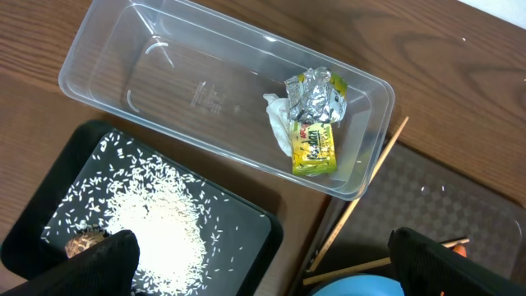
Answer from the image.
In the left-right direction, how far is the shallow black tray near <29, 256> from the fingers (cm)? 27.7 cm left to line up with the shallow black tray near <29, 256>.
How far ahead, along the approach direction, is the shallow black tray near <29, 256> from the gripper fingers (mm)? About 153 mm.
